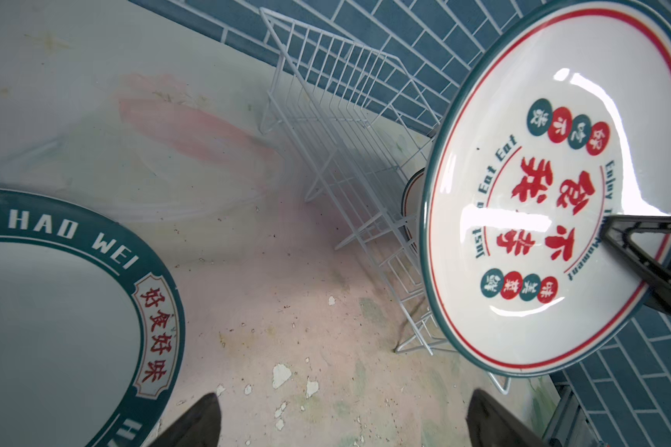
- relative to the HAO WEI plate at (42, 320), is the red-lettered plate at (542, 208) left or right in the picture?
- Right.
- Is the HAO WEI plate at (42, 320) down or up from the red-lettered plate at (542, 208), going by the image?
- Down.
